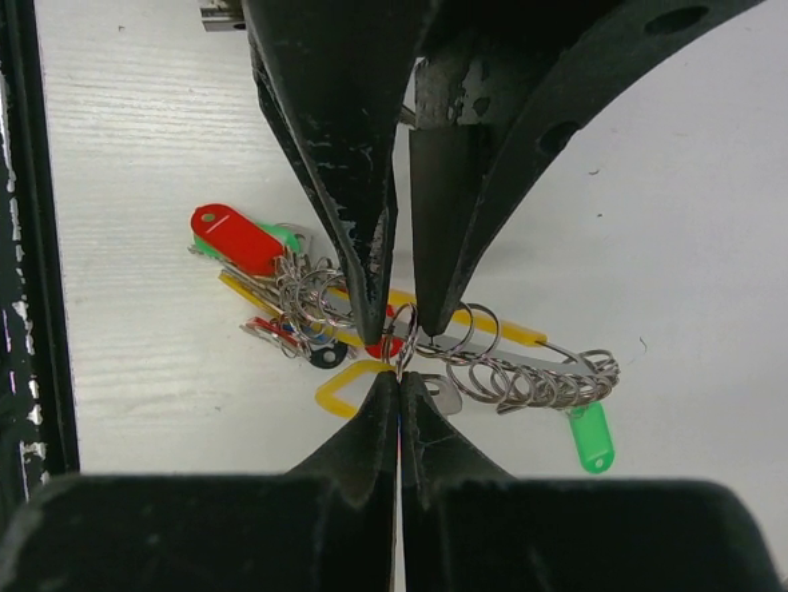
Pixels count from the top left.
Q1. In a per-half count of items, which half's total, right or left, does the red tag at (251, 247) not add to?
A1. right

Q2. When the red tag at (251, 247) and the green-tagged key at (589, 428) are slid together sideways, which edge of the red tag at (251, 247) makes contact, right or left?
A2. right

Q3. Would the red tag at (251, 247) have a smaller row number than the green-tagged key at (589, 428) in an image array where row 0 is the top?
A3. yes

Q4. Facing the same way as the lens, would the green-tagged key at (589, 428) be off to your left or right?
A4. right

